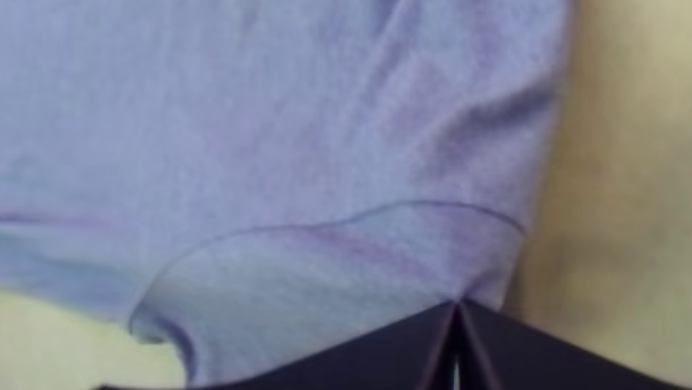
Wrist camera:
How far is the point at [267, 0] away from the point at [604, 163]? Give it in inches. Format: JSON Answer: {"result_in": 6.6}
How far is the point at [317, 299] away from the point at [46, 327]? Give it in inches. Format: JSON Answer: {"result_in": 9.5}
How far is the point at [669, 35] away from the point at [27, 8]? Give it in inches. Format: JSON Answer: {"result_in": 16.1}
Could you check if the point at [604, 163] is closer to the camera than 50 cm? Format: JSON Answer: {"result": true}
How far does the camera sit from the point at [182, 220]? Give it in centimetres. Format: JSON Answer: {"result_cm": 27.5}
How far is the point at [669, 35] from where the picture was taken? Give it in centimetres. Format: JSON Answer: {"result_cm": 17.3}
